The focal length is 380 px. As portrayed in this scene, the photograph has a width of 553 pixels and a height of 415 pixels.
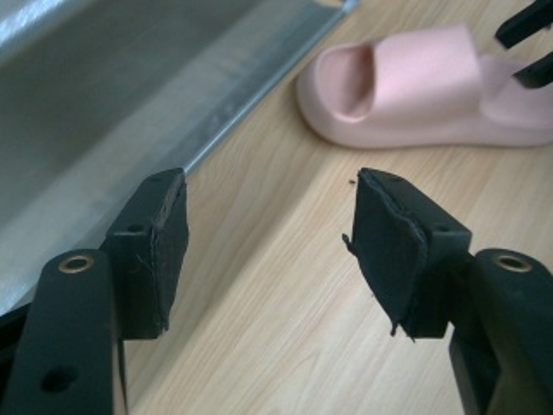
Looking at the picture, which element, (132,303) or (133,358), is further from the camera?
(133,358)

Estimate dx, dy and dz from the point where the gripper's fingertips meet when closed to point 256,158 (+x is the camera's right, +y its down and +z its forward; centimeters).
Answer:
(-1.4, -3.8, 21.7)

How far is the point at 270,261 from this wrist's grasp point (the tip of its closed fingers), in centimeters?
18.8

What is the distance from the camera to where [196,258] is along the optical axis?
0.282 m

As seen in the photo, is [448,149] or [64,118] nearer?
[64,118]

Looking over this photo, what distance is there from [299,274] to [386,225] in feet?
0.656

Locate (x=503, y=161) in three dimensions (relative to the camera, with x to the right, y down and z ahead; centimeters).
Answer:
(20.8, -4.2, 36.1)

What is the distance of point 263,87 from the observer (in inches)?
13.98

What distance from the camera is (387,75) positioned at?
301mm

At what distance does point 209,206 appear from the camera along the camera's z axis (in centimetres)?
30.0

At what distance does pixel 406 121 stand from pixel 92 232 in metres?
0.267

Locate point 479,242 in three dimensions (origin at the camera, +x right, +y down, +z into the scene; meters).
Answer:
(0.167, 0.029, 0.323)

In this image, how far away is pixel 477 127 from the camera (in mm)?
342

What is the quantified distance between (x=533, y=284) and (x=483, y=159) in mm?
326

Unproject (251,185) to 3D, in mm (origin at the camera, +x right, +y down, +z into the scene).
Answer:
(-21, -18, 313)

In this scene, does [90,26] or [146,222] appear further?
[90,26]

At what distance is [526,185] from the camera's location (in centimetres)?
35.3

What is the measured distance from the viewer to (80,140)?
30.7 centimetres

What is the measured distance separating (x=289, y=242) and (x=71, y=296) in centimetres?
24.0

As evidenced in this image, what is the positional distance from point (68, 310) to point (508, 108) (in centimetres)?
39.1

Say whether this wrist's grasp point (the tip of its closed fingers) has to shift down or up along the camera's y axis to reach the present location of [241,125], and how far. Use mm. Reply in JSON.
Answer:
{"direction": "up", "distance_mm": 69}

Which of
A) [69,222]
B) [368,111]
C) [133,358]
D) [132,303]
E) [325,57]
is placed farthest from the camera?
[325,57]

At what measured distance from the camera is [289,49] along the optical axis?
37.9cm

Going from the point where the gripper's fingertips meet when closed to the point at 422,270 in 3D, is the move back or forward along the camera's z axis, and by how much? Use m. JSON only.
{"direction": "back", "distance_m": 0.026}

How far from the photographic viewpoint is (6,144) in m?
0.295

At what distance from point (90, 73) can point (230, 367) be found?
0.284 meters

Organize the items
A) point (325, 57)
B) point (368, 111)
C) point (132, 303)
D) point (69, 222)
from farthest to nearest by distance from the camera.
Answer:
1. point (325, 57)
2. point (368, 111)
3. point (69, 222)
4. point (132, 303)
